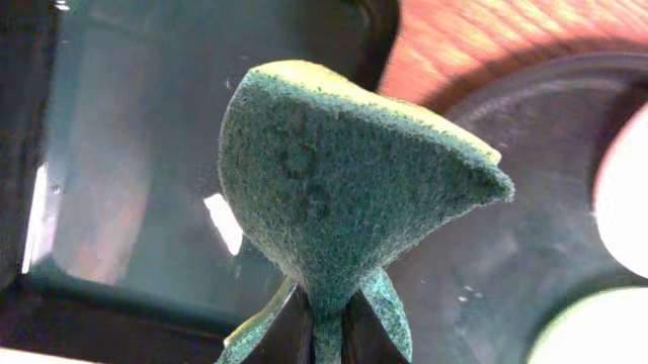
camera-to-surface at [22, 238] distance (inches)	8.6
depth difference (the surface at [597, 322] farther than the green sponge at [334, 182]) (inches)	8.7
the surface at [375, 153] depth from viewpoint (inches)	2.8
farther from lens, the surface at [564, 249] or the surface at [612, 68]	surface at [564, 249]
